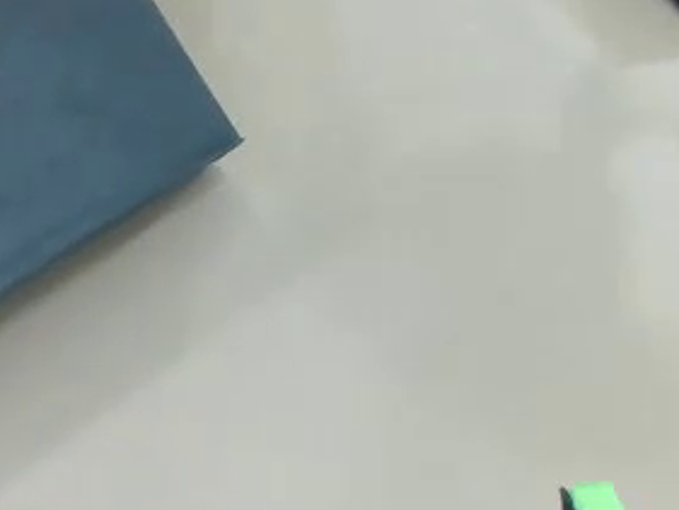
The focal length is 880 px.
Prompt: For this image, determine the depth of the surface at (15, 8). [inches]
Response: About 16.0 in from the camera.

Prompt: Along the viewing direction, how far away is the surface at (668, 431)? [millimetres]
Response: I'd estimate 522 mm.

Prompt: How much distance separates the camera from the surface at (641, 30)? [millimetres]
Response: I'd say 630 mm.

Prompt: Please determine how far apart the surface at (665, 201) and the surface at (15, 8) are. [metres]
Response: Roughly 0.433 m in a straight line.

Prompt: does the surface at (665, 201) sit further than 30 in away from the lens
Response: No.

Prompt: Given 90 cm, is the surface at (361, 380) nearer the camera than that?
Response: Yes.

